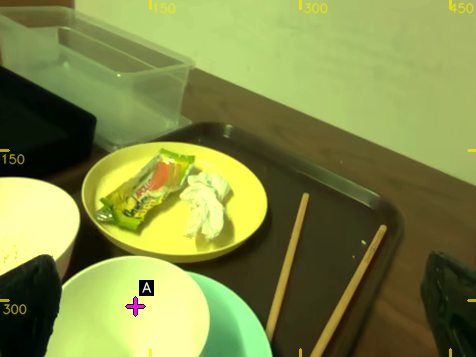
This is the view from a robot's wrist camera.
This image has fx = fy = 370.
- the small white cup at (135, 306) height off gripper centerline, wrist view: 11cm down
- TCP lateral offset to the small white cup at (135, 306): 6cm to the left
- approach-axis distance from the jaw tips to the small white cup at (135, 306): 9cm
